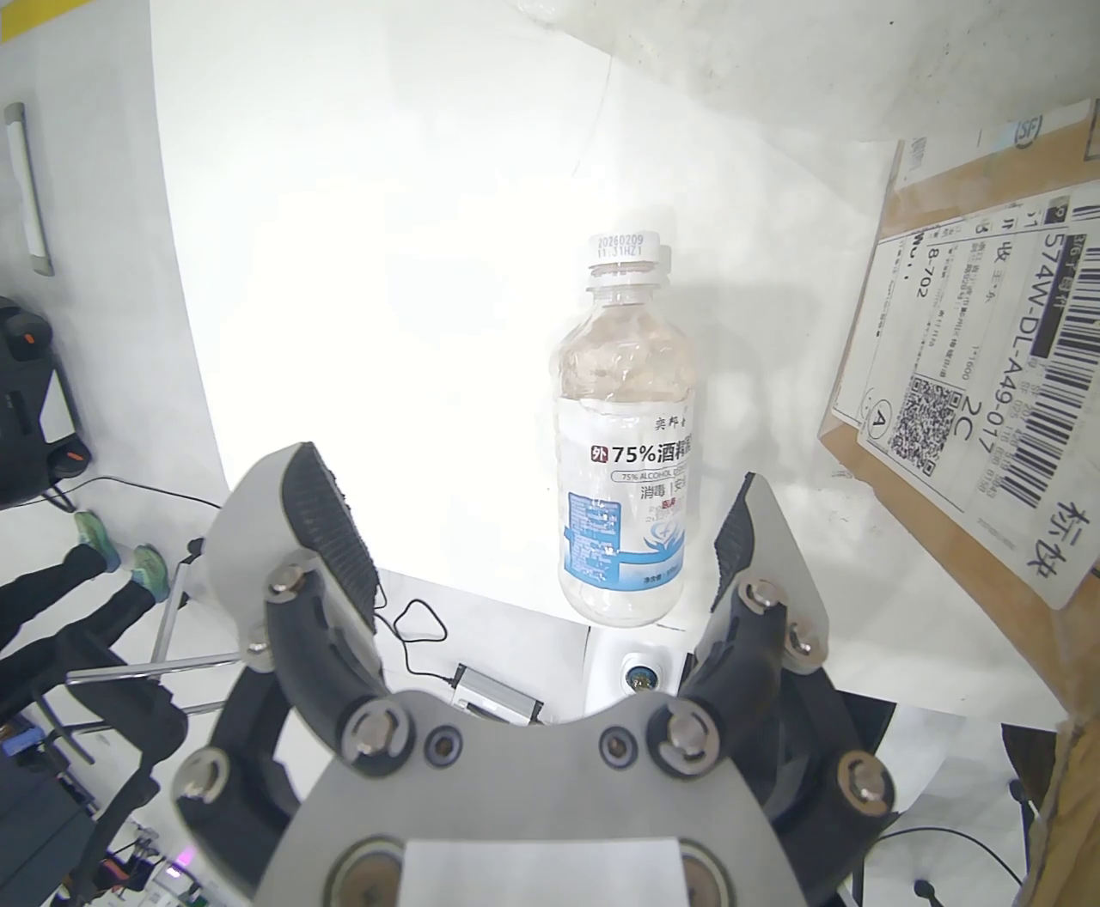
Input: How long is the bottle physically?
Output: about 6.8 inches
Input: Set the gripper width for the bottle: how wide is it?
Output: about 2.3 inches
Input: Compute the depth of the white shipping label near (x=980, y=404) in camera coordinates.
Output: about 4.0 inches
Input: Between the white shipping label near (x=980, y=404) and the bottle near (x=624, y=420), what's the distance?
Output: about 4.1 inches
